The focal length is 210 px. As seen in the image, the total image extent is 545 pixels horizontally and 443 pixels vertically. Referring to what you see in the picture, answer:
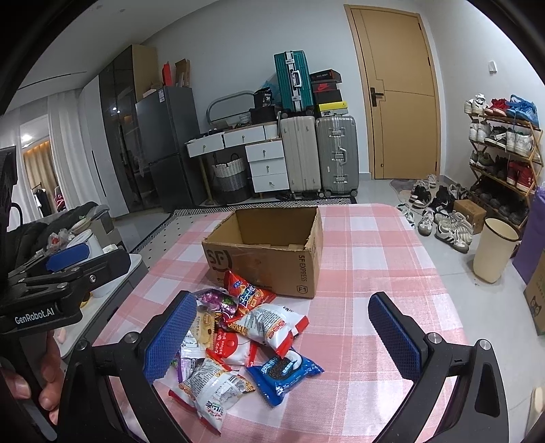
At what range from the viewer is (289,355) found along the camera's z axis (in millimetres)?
247

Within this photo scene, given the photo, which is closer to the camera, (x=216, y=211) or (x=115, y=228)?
(x=115, y=228)

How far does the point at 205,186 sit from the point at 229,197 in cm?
44.5

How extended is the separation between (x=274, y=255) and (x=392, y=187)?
85.09 inches

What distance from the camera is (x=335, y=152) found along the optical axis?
1.767 m

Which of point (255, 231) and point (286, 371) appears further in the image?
point (255, 231)

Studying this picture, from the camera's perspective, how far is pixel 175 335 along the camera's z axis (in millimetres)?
80

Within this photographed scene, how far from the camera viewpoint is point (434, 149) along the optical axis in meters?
1.899

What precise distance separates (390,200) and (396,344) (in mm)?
1982

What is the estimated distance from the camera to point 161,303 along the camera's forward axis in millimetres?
390

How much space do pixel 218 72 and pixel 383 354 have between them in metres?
2.744

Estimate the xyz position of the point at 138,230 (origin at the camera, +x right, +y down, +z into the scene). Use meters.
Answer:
(-1.745, -0.061, 2.100)

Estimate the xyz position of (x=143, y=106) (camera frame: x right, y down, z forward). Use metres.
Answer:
(-1.566, -1.453, 1.626)

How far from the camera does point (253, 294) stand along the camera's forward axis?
1.150 feet

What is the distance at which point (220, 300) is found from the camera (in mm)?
317

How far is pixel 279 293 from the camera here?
38.0 cm

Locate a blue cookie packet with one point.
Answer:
[284,369]
